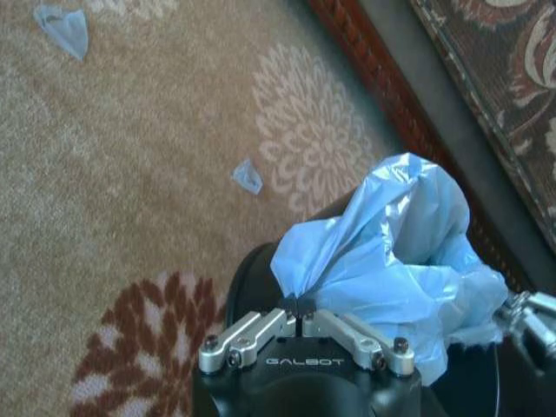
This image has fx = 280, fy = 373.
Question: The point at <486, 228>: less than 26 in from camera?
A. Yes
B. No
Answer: B

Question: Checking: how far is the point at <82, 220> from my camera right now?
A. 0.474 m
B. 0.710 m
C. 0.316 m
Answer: C

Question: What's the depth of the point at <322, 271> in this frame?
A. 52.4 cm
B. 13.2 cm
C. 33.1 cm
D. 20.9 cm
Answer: D

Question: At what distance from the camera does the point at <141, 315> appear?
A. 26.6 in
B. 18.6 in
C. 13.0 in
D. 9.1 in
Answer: C

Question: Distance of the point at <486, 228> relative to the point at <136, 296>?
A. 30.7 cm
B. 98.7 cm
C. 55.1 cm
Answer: B

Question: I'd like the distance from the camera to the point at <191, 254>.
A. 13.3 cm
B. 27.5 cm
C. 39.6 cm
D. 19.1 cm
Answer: C

